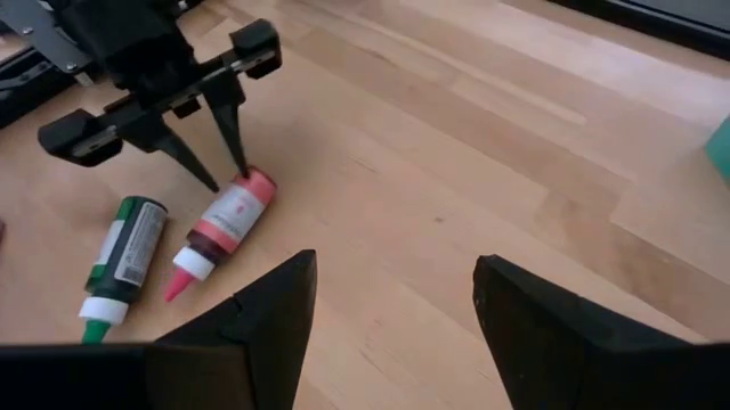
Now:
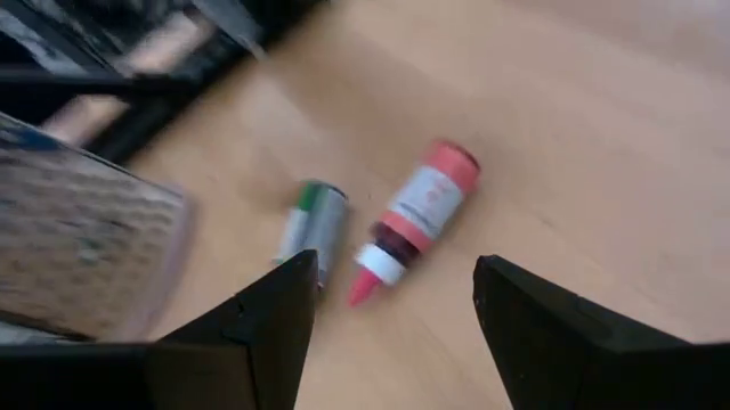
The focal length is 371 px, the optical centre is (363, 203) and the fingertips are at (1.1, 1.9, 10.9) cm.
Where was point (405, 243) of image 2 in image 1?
[216, 246]
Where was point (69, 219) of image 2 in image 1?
out of view
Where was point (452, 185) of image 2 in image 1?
[255, 199]
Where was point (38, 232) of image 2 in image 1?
out of view
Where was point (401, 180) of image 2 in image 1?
[214, 196]
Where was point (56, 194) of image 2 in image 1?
out of view
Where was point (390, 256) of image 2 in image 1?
[203, 257]
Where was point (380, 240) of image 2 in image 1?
[195, 245]
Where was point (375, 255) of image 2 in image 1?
[191, 257]
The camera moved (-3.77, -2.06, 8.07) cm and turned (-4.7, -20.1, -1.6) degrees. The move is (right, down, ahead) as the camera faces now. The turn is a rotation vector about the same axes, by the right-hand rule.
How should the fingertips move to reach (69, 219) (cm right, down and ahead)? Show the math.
In image 1: out of view, so can't triangulate
Depth by eye ~ 25.7 cm
Right of the camera ~ -20.7 cm
Down from the camera ~ 1.1 cm
Offset = (right, down, depth) - fingertips = (-20.7, 1.1, 25.7) - (1.1, 1.9, 10.9) = (-21.8, -0.8, 14.8) cm
Would closing now pinch that exact spot? no
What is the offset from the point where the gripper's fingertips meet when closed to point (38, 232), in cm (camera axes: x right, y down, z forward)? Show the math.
In image 1: out of view, so can't triangulate
Depth by eye ~ 24.5 cm
Right of the camera ~ -21.8 cm
Down from the camera ~ 2.0 cm
Offset = (right, down, depth) - fingertips = (-21.8, 2.0, 24.5) - (1.1, 1.9, 10.9) = (-22.9, 0.1, 13.6) cm
Would closing now pinch that exact spot? no
